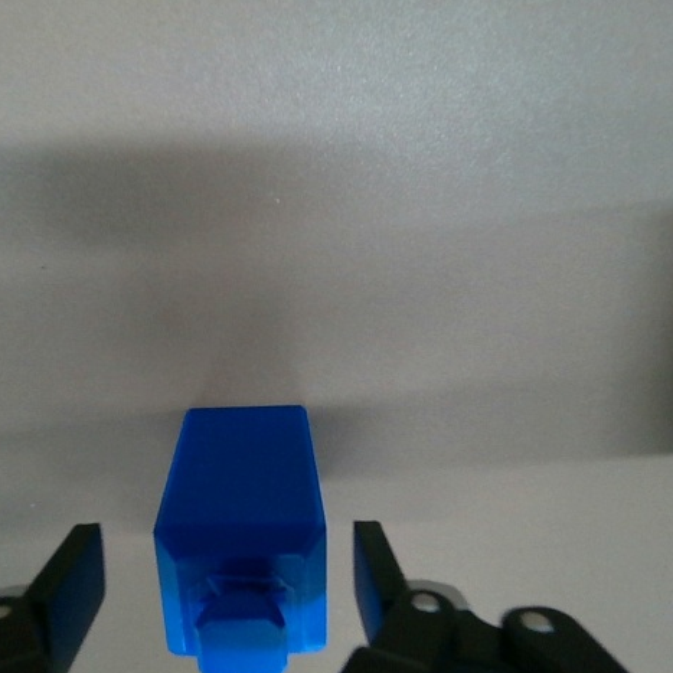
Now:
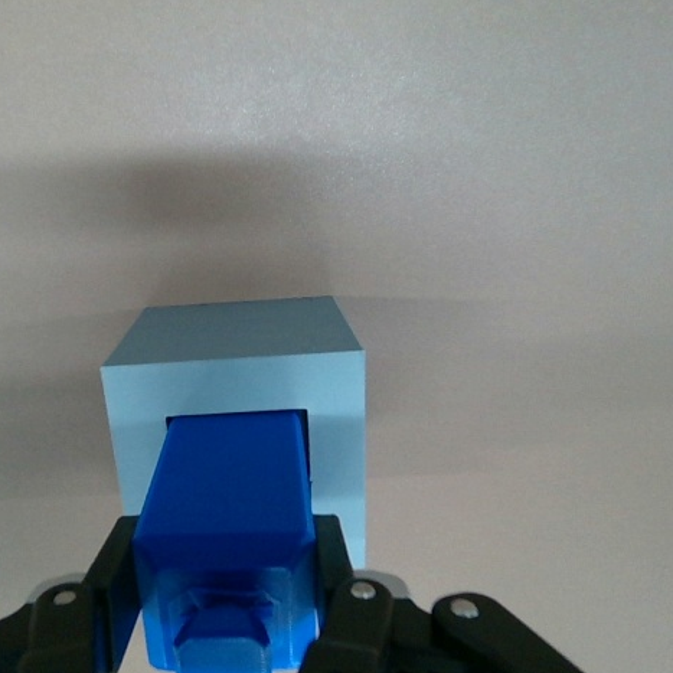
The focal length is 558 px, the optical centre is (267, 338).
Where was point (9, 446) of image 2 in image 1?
[478, 398]
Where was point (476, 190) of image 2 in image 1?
out of view
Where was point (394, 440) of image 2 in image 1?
out of view
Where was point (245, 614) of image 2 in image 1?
moved
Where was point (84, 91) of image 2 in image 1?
out of view
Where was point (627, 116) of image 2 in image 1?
out of view
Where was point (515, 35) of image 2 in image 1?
out of view
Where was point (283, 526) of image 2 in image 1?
moved
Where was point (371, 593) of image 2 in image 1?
on the gripper
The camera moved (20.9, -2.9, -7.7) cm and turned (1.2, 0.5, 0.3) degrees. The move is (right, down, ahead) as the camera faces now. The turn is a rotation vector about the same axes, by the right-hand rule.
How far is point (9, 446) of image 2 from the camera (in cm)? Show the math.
Same point in image 1: (478, 398)
Lens distortion: small
Corrected for the turn = (478, 398) rotated by (-1.2, -0.5, -0.3) degrees = (473, 409)
Shift in x = 473 - 9 = 464 px
Pixels from centre = 473 - 267 = 206 px
Depth = (focal length × move right - pixels from centre × move ahead) / shift = (558 × 20.9 - 206 × (-7.7)) / 464 = (11662.2 - (-1586.2)) / 464 = 13248.4 / 464 = 28.6 cm
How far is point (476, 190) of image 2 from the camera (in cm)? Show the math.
Same point in image 1: out of view, so can't triangulate
Estimated depth ≈ 24.9 cm
